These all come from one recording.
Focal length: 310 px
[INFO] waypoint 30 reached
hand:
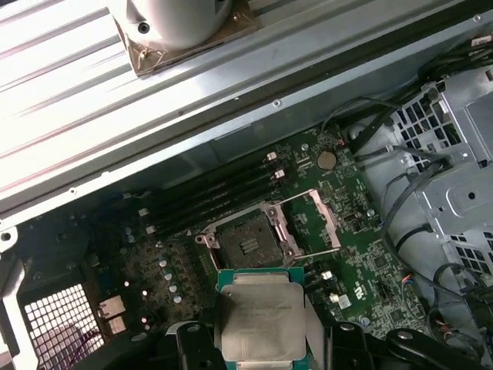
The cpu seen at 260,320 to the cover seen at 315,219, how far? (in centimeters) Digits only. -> 19.3
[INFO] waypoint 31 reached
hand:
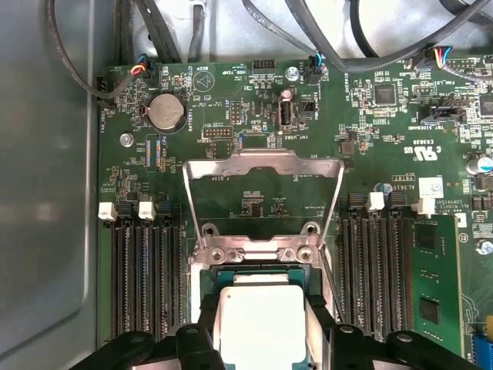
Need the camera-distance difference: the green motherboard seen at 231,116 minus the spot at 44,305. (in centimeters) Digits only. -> 4.3
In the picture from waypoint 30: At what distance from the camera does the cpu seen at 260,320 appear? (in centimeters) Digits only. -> 15.4
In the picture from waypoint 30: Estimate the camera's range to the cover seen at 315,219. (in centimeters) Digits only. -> 33.1
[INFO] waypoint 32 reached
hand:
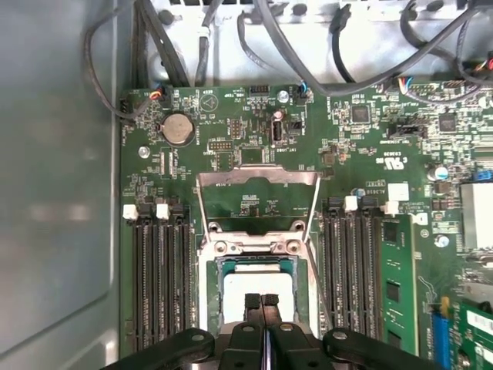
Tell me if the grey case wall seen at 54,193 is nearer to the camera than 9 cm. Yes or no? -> No
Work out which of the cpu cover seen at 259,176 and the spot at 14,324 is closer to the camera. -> spot at 14,324
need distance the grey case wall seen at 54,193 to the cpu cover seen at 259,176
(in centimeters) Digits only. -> 11.6
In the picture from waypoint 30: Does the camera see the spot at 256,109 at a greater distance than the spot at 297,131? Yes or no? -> No
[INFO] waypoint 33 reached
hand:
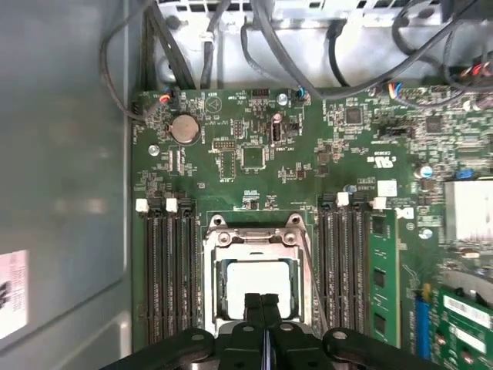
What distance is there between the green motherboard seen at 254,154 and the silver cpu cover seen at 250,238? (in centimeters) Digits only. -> 6.0
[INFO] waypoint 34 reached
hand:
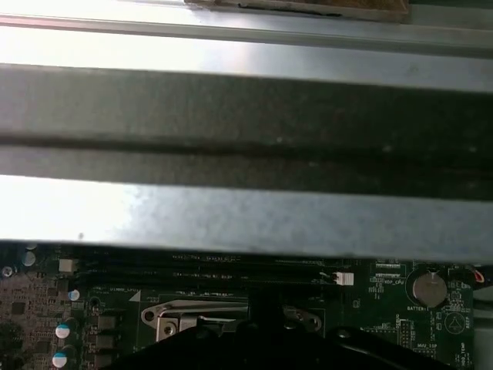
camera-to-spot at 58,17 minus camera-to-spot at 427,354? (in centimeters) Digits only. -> 3.8
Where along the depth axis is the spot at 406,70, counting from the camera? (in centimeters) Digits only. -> 21.7
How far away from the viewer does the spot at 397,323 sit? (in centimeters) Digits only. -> 17.7
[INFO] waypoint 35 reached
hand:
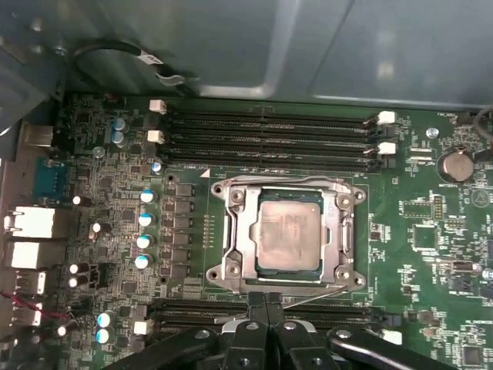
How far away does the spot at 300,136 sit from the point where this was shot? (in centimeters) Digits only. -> 20.6
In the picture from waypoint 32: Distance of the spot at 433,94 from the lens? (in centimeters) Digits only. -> 20.5
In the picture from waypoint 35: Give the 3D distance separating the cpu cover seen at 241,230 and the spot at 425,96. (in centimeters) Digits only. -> 14.8
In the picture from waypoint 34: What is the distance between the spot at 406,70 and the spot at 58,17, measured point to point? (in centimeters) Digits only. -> 25.1
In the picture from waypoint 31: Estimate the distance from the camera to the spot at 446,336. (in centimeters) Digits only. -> 13.5
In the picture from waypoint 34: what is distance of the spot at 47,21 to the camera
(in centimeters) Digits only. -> 21.4
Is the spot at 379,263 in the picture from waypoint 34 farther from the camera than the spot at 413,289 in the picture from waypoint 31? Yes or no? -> Yes
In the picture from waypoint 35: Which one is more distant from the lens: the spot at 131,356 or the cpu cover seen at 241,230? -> cpu cover seen at 241,230
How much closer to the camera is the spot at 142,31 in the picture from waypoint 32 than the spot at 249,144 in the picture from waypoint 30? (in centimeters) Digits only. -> 7.9
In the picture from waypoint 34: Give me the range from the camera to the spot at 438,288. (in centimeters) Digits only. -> 17.4
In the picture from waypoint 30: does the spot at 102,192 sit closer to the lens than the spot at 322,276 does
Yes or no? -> Yes
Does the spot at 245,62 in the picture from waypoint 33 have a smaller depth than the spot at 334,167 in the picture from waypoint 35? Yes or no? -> No
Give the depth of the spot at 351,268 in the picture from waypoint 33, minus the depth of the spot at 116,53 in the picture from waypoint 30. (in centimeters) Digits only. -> -16.5
